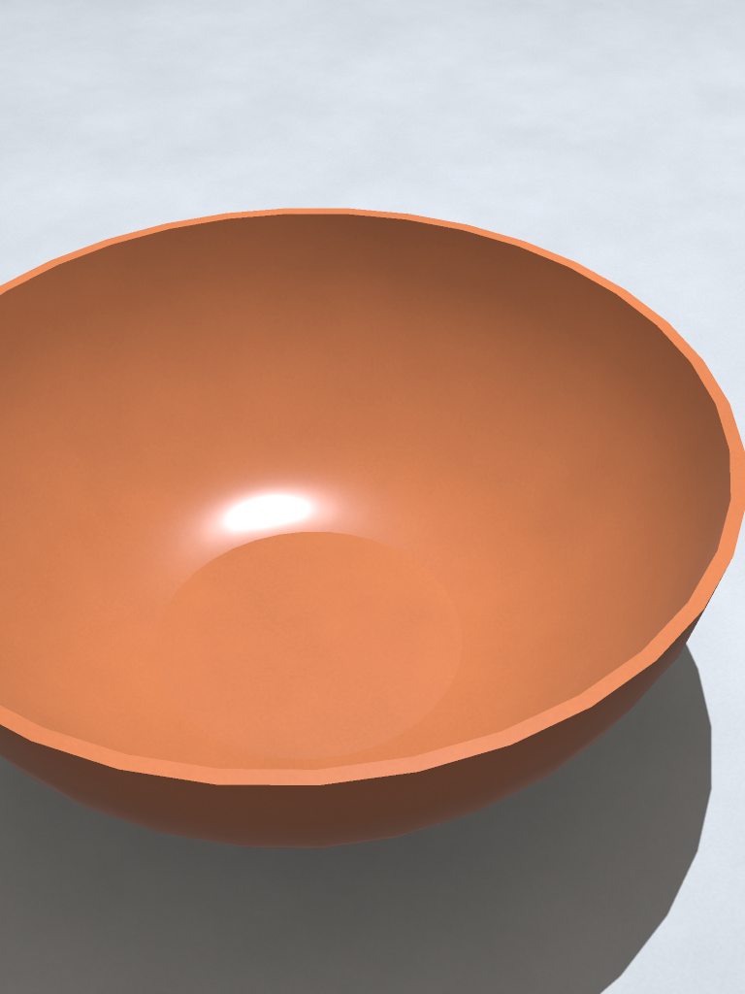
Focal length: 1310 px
What distance separates the bowl at (340, 520) from the camera?

approximately 0.341 m

The point at (12, 926): less than 0.1 m from camera?

no

distance from camera to the point at (150, 531)?

approximately 0.333 m

Give the depth of the point at (10, 528) relative to the camera.

approximately 0.307 m

Tell me the distance from the viewpoint to the point at (169, 435).

approximately 0.342 m

I'm checking: the point at (364, 369) further than 0.2 m from the camera?

yes

Estimate the distance from the camera to the point at (470, 978).

approximately 0.251 m

Camera distance of the point at (353, 337)?

approximately 0.348 m

